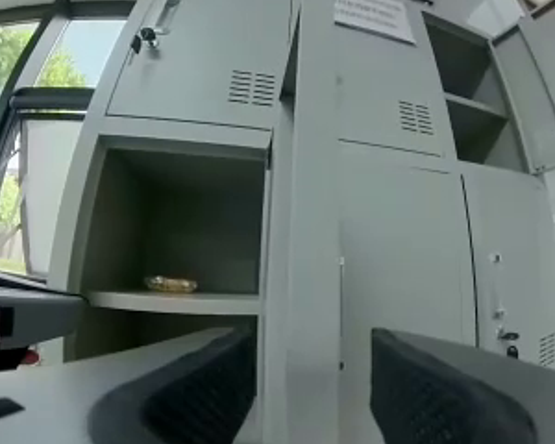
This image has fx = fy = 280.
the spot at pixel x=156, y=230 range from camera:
65.2 cm
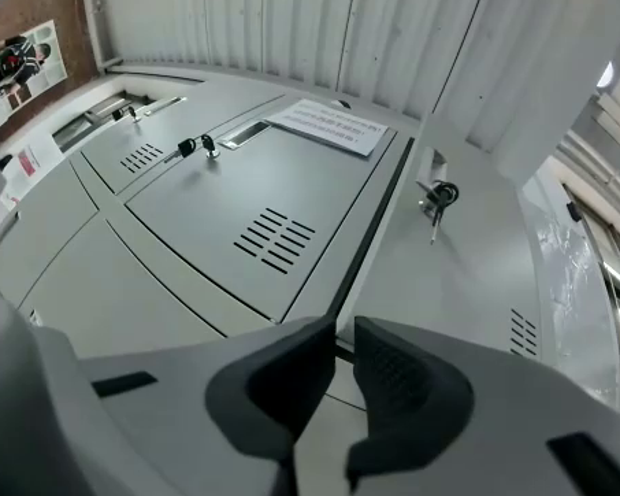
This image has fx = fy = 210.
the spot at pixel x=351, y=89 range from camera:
112.7 cm
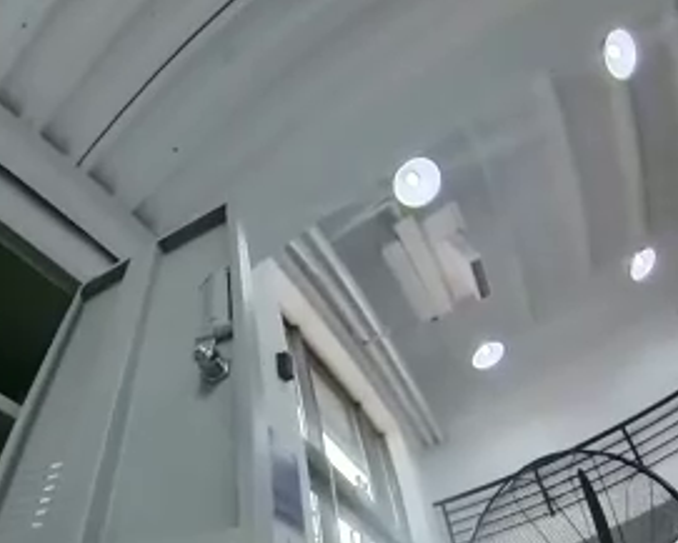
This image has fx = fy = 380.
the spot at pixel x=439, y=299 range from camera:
459.5 cm
